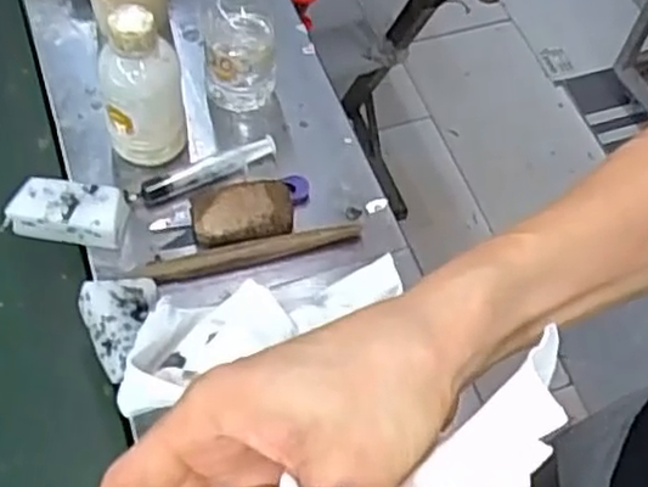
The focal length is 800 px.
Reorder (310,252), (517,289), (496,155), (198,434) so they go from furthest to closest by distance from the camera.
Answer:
(496,155)
(310,252)
(517,289)
(198,434)

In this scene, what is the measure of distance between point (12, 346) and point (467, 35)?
1.451 meters

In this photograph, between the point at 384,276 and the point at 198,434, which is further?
the point at 384,276

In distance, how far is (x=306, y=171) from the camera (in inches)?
25.22

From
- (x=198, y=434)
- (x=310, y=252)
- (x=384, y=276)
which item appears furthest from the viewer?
(x=310, y=252)

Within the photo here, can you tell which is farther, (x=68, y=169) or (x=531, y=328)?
(x=68, y=169)

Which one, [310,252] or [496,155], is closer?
[310,252]

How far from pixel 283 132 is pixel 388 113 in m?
1.069

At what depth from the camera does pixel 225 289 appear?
0.586 metres

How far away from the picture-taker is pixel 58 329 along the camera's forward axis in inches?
22.86

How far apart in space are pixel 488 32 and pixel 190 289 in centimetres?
143.5

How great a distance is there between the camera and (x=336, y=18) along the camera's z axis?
129.5cm

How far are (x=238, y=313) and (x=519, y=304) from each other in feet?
0.898

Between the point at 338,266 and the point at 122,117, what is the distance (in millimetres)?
190

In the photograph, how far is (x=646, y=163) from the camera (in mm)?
314

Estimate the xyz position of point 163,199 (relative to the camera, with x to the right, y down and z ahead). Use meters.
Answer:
(-0.123, -0.034, 0.614)

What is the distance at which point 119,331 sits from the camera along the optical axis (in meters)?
0.512

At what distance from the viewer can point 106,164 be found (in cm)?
63.1

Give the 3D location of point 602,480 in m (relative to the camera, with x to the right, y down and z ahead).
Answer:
(0.170, 0.144, 0.491)

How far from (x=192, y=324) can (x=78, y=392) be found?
0.107 metres

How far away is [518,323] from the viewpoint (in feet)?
0.901

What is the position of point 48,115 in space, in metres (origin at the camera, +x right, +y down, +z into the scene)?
(-0.234, -0.109, 0.680)

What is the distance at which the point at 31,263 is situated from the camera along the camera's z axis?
61.3 cm
